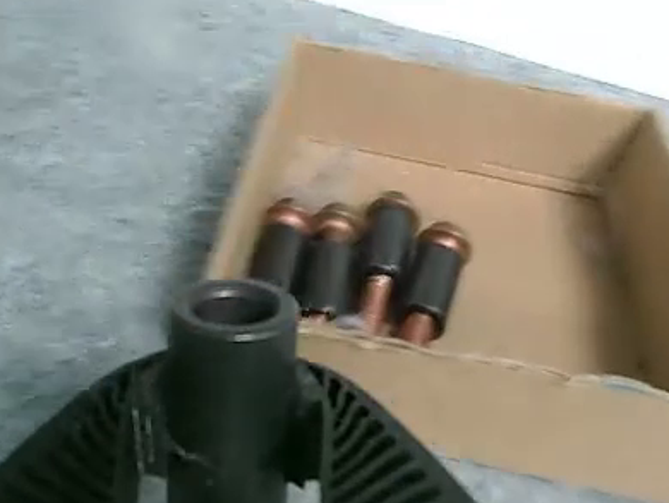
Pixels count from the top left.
**Verify: pixel [476, 64] has smaller depth from the camera than the black sleeve located at [232, 406]. Write 1 for yes and 0 for no.**
0

**Give an estimate of the distance between the black sleeve located at [232, 406] and pixel [333, 481].**
Roughly 0.7 inches.

**From the viewpoint of this shot, is pixel [505, 380] under 4.7 inches away? Write 1 for yes and 0 for no.**
0

**Which is the closer of the two, pixel [35, 333] or pixel [333, 481]?**
Pixel [333, 481].

**Please compute the straight-line distance between pixel [505, 380] and pixel [476, 64].**
Roughly 10.8 inches.

**Report the depth value at pixel [220, 393].**
Roughly 4.1 inches.

